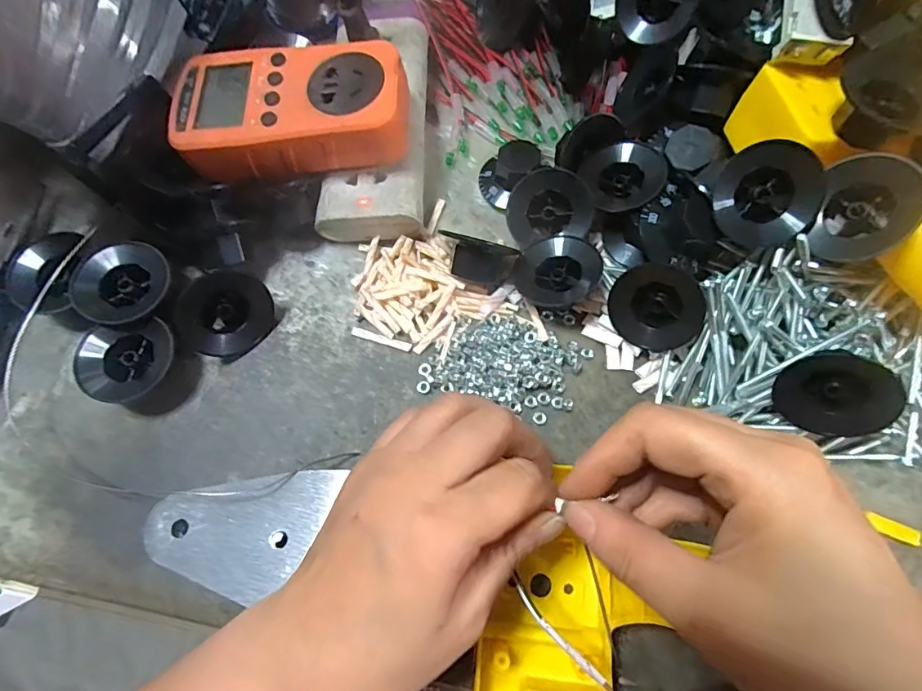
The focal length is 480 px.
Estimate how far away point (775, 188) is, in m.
0.230
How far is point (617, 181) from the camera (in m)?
0.270
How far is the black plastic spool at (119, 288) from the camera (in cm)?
25.9
